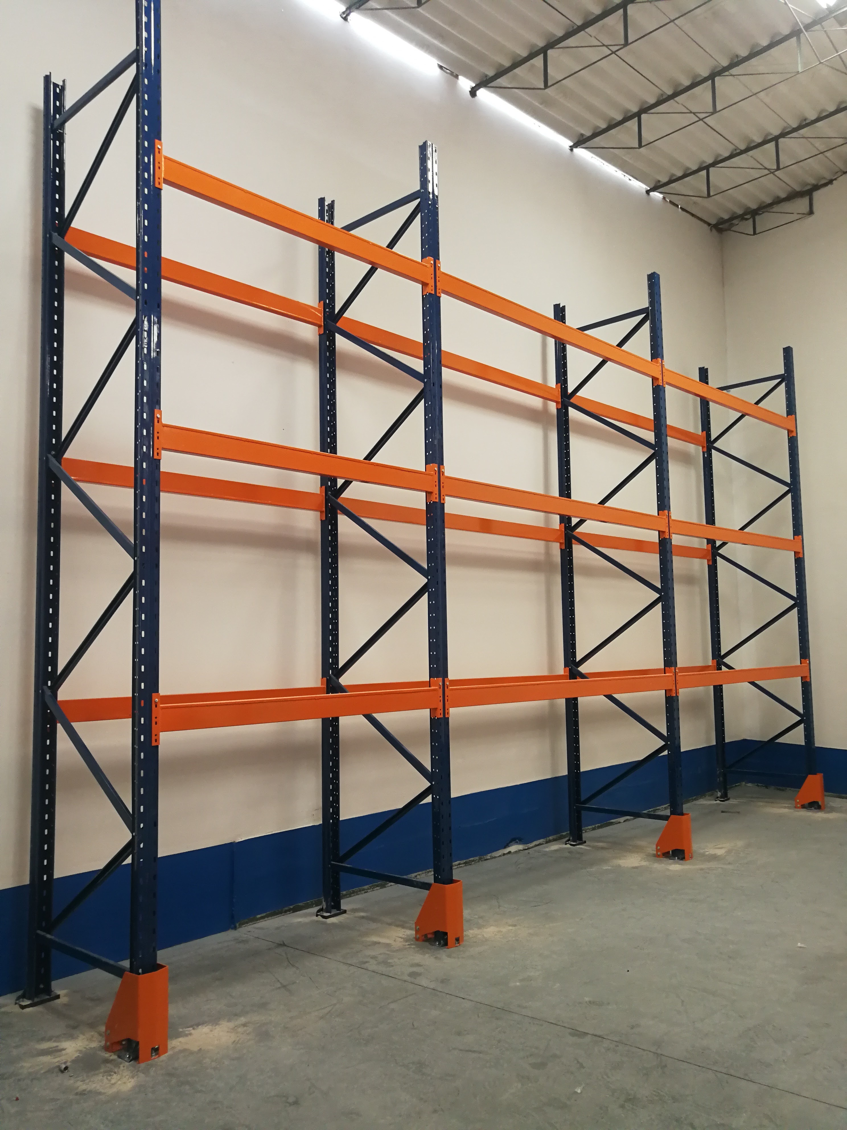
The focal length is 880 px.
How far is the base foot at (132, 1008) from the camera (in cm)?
374.7
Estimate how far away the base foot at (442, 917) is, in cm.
506.5
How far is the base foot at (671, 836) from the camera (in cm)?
708.6
